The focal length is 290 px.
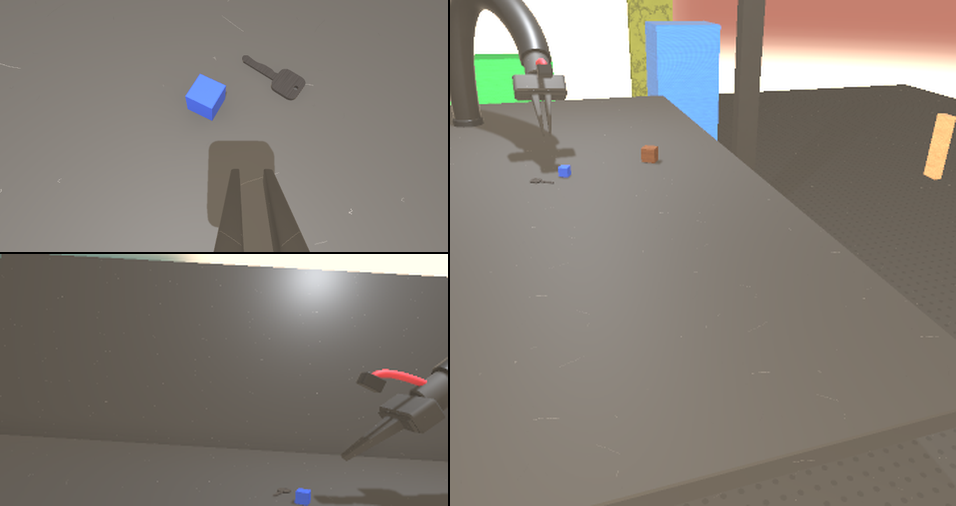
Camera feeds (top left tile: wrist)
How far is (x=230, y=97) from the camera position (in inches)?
8.88

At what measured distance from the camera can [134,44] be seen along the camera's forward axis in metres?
0.24

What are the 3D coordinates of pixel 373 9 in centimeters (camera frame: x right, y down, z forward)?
(14.0, -10.9, 26.7)

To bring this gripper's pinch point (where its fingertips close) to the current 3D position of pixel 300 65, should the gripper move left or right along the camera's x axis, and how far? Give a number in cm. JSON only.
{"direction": "right", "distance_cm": 5.2}

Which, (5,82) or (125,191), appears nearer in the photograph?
(125,191)

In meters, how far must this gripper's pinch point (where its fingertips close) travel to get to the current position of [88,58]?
0.18

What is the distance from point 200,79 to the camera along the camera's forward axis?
206 mm

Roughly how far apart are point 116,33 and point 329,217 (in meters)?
0.22

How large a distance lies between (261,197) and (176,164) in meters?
0.06

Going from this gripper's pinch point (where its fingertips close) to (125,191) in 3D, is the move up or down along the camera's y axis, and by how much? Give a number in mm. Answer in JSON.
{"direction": "down", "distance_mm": 22}

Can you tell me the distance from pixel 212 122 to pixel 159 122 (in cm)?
4.0

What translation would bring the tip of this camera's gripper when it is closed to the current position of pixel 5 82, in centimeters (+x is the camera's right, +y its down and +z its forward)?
(-18.4, -5.6, 10.0)

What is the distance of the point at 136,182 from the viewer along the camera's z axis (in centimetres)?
19.7

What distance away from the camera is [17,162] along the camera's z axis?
0.20 m

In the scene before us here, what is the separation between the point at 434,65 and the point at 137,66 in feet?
0.82

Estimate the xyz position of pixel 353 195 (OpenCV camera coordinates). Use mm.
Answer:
(90, 48, 198)

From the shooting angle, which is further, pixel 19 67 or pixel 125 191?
pixel 19 67

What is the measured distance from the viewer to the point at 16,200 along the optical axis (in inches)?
7.48

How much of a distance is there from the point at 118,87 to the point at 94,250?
0.12 meters

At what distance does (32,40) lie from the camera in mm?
242

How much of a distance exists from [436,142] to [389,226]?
0.08 metres

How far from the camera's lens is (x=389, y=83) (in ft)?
0.77

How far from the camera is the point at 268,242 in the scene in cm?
18.4

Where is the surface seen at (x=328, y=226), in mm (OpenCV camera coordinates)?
(69, 67, 189)
